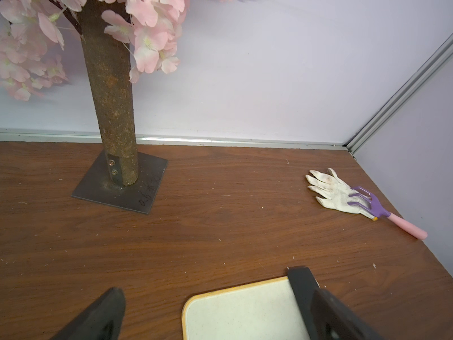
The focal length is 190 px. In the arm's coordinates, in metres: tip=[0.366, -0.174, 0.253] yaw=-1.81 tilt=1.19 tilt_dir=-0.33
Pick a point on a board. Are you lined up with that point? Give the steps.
Board: at (245, 311)
Going straight down, the gripper lands at: (179, 334)
Gap right in the picture: about 0.098 m
Gap up in the picture: about 0.028 m
Picture right, in the arm's axes = (cos(yaw), sin(yaw)) = (cos(-1.81), sin(-1.81)) = (-0.237, -0.972)
Picture up, in the arm's axes = (-sin(yaw), cos(yaw)) = (0.972, -0.237)
Move = gap right * picture right + gap up * picture up = 0.098 * (-0.237, -0.972) + 0.028 * (0.972, -0.237) = (0.004, -0.102) m
New position = tip + move = (0.366, -0.174) + (0.004, -0.102) = (0.370, -0.276) m
Length of the move = sqrt(0.004^2 + (-0.102)^2) = 0.102 m
Lined up (within 0.02 m)? 0.102 >= 0.02, so no
